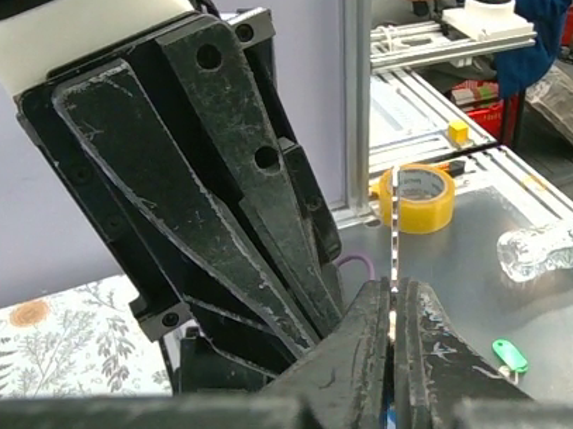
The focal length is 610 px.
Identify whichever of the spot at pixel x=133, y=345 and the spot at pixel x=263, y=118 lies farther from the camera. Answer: spot at pixel x=133, y=345
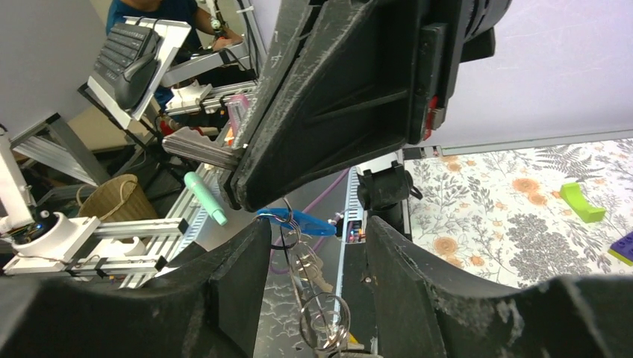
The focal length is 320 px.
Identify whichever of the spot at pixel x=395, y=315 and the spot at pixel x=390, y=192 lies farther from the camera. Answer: spot at pixel x=390, y=192
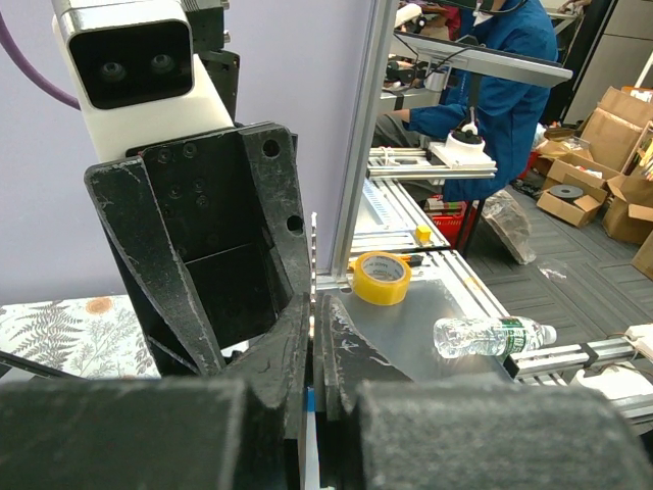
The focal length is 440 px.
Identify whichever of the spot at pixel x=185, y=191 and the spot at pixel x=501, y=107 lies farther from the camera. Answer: spot at pixel x=501, y=107
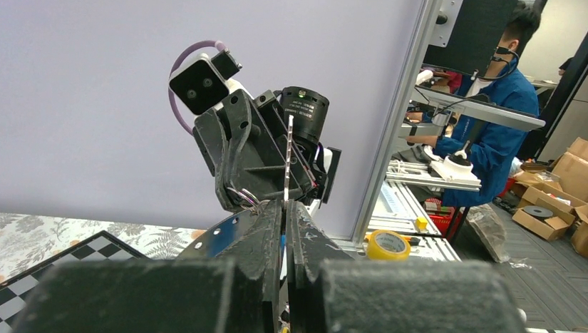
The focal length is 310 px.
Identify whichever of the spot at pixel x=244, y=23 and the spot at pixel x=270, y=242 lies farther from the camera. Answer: spot at pixel x=244, y=23
